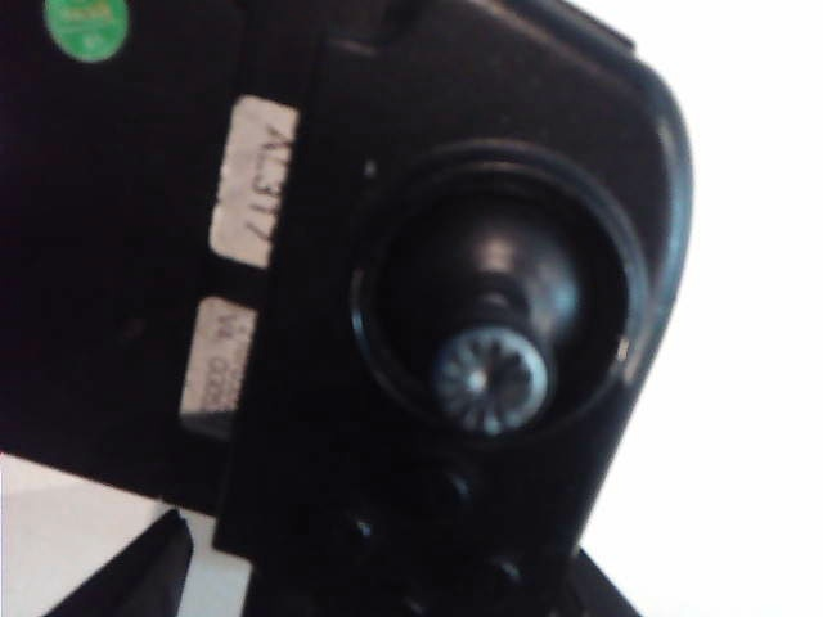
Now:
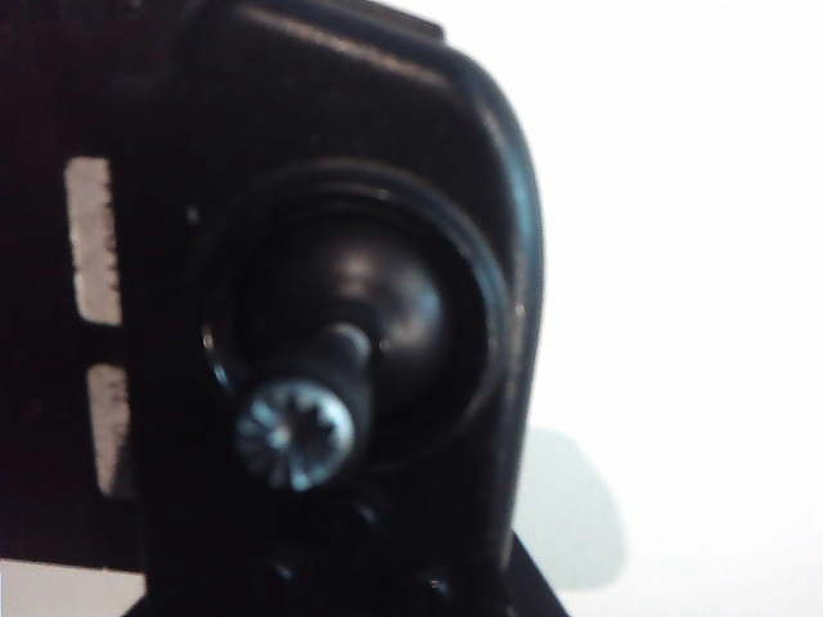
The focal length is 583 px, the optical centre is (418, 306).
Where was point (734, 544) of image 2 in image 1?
[789, 587]
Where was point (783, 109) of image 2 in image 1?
out of view
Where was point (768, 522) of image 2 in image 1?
out of view
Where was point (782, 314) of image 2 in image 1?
out of view
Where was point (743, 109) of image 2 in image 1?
out of view
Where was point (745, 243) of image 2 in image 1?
out of view
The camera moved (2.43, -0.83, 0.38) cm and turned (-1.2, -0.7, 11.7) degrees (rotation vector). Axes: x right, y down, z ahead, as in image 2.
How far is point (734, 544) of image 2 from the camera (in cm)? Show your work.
In image 1: (789, 587)
Lens distortion: small
Without the rotation = (789, 587) rotated by (1.2, 0.7, -11.7) degrees = (844, 493)
Shift in x = 844 - 734 = 110 px
Pixels from centre = 844 - 418 = 426 px
Depth = (focal length * move right - pixels from centre * move ahead) / shift = (583 * 2.43 - 426 * 0.38) / 110 = (1416.69 - 161.88) / 110 = 1254.81 / 110 = 11.4 cm
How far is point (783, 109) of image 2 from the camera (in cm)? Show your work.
In image 1: out of view, so can't triangulate
Depth by eye ~ 8.6 cm
